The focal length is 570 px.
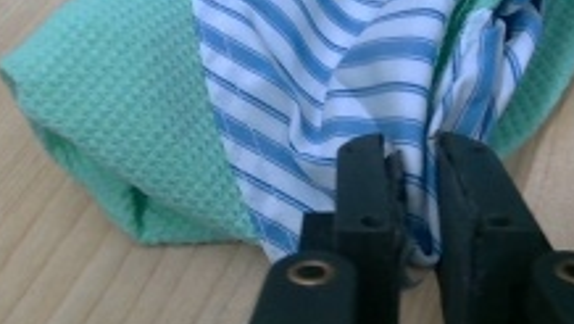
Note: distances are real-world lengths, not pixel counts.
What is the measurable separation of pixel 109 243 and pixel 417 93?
0.298 ft

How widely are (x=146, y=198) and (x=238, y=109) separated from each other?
0.04m

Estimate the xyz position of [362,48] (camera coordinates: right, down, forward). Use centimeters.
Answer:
(1.5, -2.3, 11.3)

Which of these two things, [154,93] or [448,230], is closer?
[448,230]

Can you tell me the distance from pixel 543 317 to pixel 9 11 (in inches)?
7.79

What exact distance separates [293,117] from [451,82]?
0.03 metres

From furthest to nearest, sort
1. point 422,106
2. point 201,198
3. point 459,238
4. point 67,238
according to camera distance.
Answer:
point 67,238 > point 201,198 > point 422,106 > point 459,238

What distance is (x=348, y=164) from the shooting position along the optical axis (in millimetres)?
92

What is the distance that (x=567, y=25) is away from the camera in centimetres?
13.9

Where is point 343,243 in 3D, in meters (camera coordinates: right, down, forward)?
(0.008, 0.011, 0.076)

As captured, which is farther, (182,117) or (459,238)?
(182,117)

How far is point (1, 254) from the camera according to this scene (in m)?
0.16

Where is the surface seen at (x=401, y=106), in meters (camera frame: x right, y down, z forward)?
(0.021, -0.010, 0.103)

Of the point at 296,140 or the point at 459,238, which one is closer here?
the point at 459,238

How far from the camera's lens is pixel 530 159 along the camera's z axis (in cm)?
13.1

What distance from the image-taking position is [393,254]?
7.6 cm

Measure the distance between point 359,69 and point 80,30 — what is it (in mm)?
68

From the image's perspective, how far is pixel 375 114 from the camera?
0.11 meters

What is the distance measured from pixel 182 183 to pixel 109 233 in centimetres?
3.3

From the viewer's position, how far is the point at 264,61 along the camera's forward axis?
126 millimetres

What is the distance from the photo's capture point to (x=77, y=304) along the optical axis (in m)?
0.15

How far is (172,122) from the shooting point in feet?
0.44

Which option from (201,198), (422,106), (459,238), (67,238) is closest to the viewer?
(459,238)
